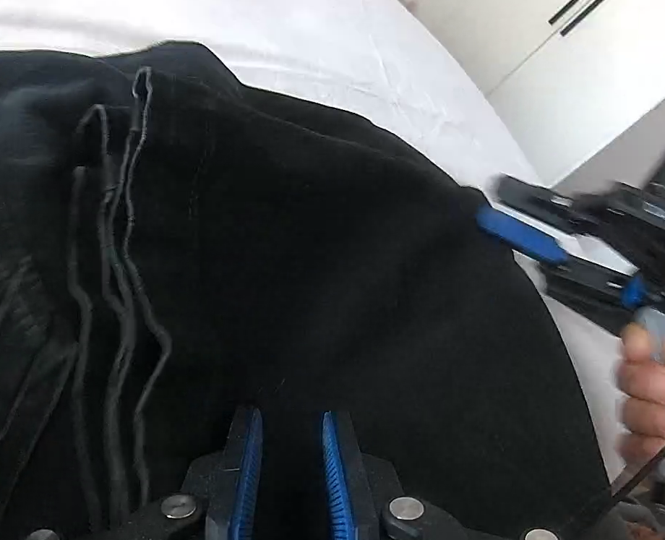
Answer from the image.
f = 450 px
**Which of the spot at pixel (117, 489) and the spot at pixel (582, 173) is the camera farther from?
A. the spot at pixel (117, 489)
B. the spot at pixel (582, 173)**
B. the spot at pixel (582, 173)

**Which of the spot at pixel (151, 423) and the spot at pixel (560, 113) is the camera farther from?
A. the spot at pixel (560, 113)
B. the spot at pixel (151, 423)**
A. the spot at pixel (560, 113)

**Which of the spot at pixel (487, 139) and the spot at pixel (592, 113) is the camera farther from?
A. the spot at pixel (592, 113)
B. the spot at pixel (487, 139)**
A. the spot at pixel (592, 113)

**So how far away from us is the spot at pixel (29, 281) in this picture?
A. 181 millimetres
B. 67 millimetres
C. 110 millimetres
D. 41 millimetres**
C. 110 millimetres

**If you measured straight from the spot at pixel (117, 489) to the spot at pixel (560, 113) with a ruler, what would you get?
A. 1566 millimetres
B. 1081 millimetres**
A. 1566 millimetres

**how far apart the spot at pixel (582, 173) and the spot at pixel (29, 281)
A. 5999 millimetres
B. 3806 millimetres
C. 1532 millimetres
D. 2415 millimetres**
C. 1532 millimetres

